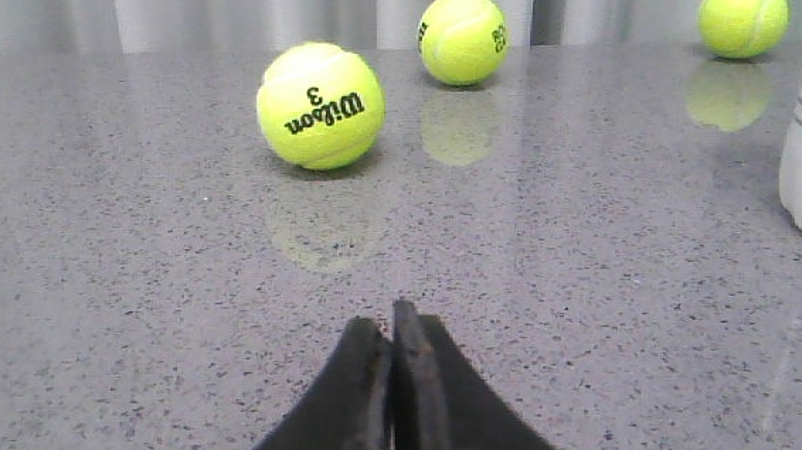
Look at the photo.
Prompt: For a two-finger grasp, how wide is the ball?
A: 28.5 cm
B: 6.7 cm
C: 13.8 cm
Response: B: 6.7 cm

